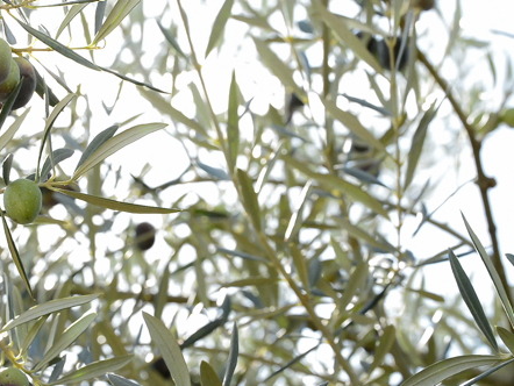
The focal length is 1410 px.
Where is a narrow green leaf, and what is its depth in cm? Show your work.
Pixel: (115, 204)
Opposite edges: (55, 190), (178, 211)
Apparent size = sqrt((178 - 55)^2 + (211 - 190)^2) = 125 px
Physical size ≈ 5.4 cm
Distance from the camera = focal length * physical size / apparent size = 1410 * 5.4 / 125 = 60.9 cm
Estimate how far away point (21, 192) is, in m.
0.595
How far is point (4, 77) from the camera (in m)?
0.594
